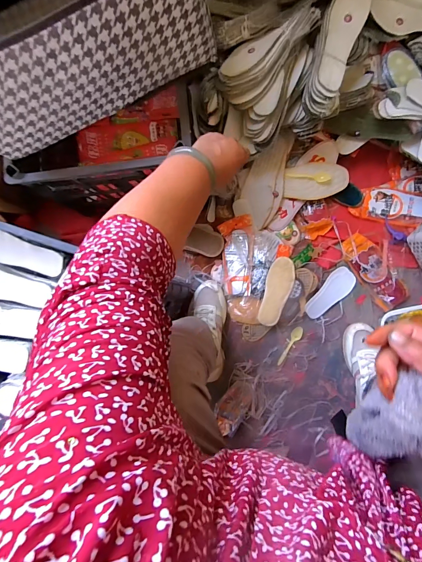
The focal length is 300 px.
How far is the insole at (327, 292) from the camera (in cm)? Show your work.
Edge pixels: (351, 271), (307, 315)
True size across the line of sight ≈ 15.2 cm
Apparent size = √((351 − 307)² + (315 − 271)²) = 62 px
Distance from the camera = focal length × true size ÷ apparent size = 300 × 15.2 ÷ 62 = 73.5 cm
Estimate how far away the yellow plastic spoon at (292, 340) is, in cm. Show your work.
Edge pixels: (302, 328), (277, 364)
True size across the line of sight ≈ 10.9 cm
Apparent size = √((302 − 277)² + (364 − 328)²) = 44 px
Distance from the camera = focal length × true size ÷ apparent size = 300 × 10.9 ÷ 44 = 74.3 cm
